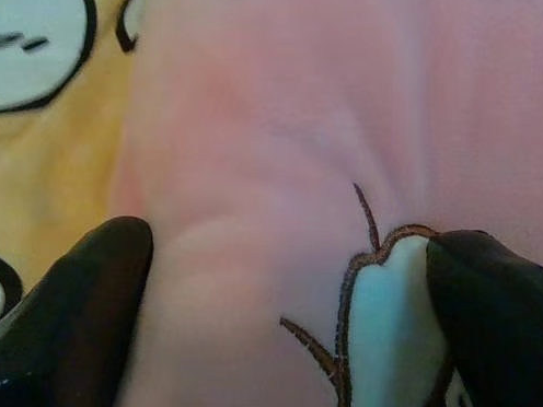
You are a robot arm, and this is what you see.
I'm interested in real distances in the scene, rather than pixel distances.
distance between point (42,58) and point (358,101) ... 14.8 centimetres
point (3,83) z distance from camera ... 16.7 centimetres
point (358,101) distance from viewpoint ... 9.8 centimetres
point (149,277) distance from lens ... 8.7 centimetres
closer one (point (42,58), point (180,344)) ... point (180,344)
